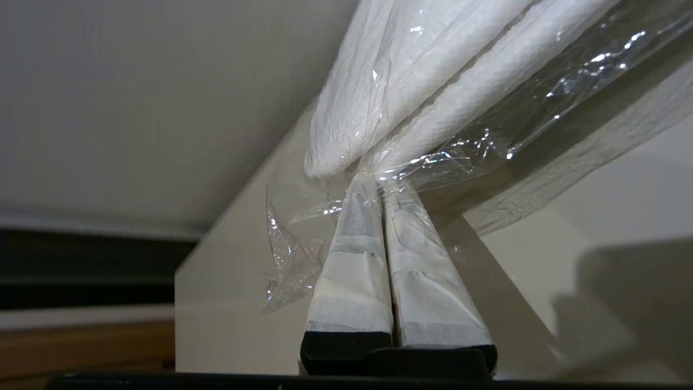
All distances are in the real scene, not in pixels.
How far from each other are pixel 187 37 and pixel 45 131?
0.15 meters

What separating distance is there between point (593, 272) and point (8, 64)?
1.133 feet

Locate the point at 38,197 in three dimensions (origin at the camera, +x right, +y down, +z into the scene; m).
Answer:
(-0.304, -0.003, 0.342)

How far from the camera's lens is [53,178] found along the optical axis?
1.062ft

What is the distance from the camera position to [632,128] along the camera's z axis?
12.0cm

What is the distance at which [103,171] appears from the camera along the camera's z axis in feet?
1.08

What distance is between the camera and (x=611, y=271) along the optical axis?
122mm

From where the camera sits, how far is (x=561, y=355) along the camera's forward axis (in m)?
0.13

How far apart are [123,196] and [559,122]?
396 millimetres

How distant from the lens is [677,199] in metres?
0.11

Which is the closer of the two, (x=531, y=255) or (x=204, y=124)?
(x=531, y=255)

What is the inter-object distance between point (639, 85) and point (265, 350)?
293 millimetres

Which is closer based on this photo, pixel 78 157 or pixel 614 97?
pixel 614 97

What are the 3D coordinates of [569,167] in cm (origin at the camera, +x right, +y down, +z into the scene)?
(8.5, -1.2, 13.3)

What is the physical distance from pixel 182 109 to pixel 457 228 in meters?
0.24

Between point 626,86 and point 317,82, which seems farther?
point 317,82

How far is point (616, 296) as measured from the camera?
12.0cm

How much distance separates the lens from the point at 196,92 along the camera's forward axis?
274 mm

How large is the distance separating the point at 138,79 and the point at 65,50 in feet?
0.14

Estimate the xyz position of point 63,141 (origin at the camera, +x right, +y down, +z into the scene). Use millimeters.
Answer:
(-237, -49, 289)

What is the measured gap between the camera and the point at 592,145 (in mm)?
128
